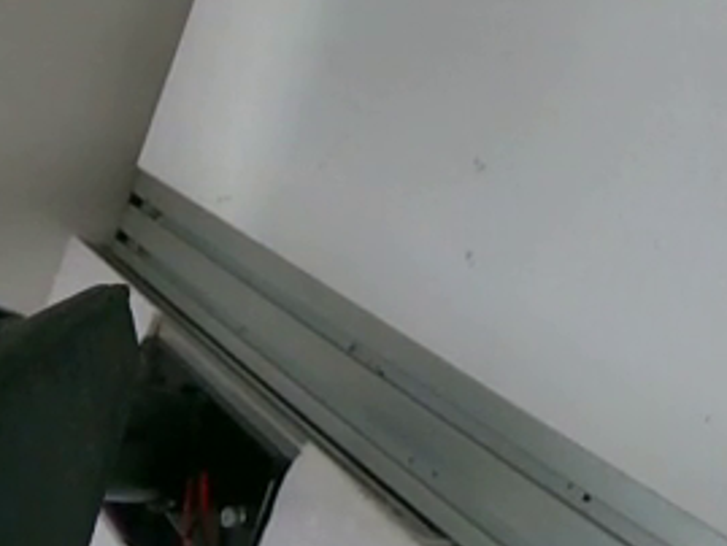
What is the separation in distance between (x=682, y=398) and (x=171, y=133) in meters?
0.501

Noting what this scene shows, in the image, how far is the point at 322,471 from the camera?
19.87 inches

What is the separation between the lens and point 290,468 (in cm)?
52.7

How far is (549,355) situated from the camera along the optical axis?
0.407 m

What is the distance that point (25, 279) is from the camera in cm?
84.7

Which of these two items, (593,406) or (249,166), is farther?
(249,166)

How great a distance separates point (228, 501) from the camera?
1.839 ft

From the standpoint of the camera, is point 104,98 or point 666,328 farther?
point 104,98

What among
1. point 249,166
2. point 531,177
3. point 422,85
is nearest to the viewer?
point 531,177

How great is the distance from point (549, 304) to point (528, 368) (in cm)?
2.7

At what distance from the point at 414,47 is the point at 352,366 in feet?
0.528

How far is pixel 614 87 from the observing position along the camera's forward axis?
15.94 inches

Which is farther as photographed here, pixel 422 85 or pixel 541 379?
pixel 422 85

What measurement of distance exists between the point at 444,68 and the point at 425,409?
0.161 m

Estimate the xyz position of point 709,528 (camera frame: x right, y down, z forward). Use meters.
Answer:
(0.110, 0.081, 0.334)

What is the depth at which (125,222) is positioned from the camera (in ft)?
2.742

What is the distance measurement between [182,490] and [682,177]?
33.9 cm

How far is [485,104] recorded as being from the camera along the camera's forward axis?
47.3cm

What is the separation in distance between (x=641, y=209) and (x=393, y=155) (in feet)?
0.562

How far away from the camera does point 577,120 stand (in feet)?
1.377

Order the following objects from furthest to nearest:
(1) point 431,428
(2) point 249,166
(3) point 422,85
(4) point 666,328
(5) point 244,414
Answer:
(2) point 249,166
(5) point 244,414
(3) point 422,85
(1) point 431,428
(4) point 666,328

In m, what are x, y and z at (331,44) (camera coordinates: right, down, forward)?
(-0.018, -0.130, 0.600)

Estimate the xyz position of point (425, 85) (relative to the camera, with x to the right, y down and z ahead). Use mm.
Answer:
(31, -92, 514)
